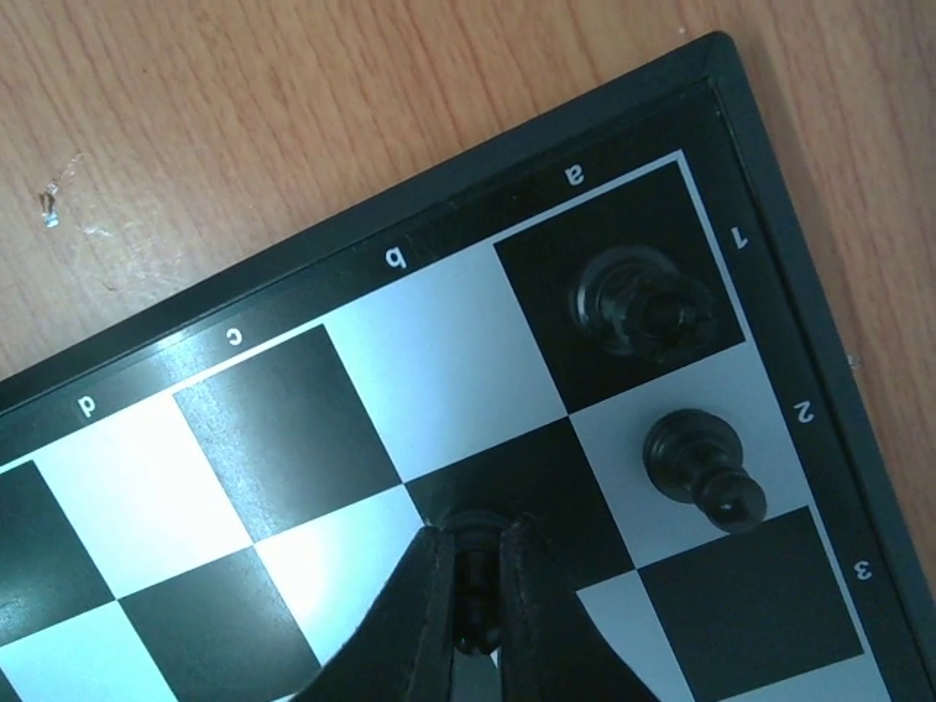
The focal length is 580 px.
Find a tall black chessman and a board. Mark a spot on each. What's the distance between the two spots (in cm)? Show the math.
Tall black chessman: pixel (476, 585), depth ≈ 8.6 cm
Board: pixel (225, 467), depth ≈ 10.4 cm
Difference across the image ≈ 4.7 cm
Depth difference = 10.4 − 8.6 = 1.8 cm
Straight-line distance = √(difference across the image² + depth difference²) = √(4.7² + 1.8²) = 5.0 cm
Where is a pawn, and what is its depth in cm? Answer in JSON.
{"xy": [693, 452], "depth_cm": 8.7}
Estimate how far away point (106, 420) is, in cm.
10.4
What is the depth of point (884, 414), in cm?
11.0
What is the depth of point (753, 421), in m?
0.096
